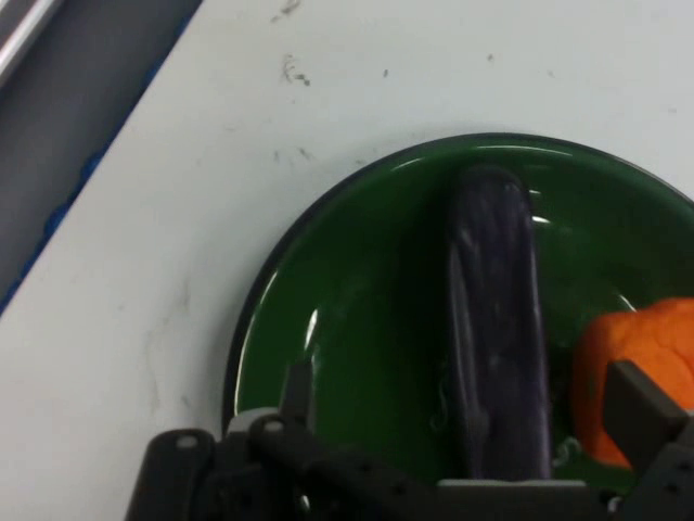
Which one is closer up, the spot at (398,26) or the purple eggplant at (493,325)?
[A] the purple eggplant at (493,325) [B] the spot at (398,26)

A

How far off is the spot at (490,49) from whoever took this picture?
[A] 331 millimeters [B] 578 millimeters [C] 1008 millimeters [D] 1760 millimeters

A

In this picture, how far from the camera is the spot at (192,228)?
[A] 296 millimeters [B] 202 millimeters

A

